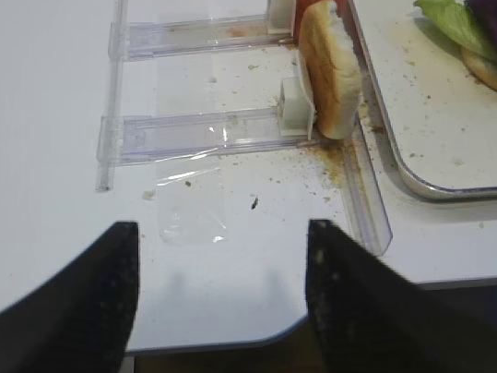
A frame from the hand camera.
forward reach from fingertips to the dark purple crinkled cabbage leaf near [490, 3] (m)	0.238
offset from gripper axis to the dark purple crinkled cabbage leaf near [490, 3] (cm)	right by 19.6 and up by 4.7
